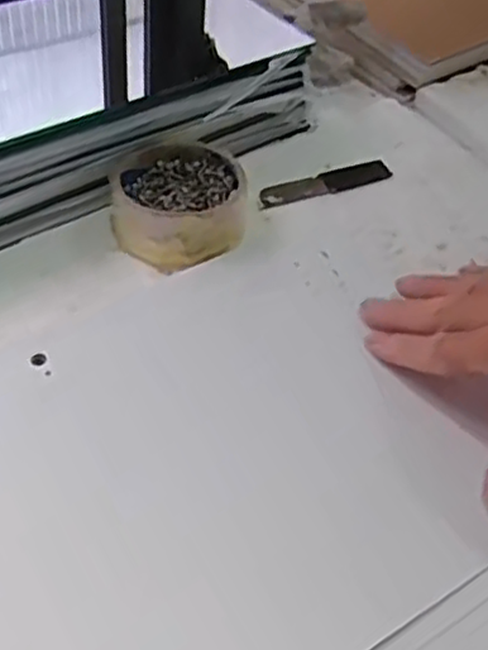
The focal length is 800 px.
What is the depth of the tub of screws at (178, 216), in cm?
51.1
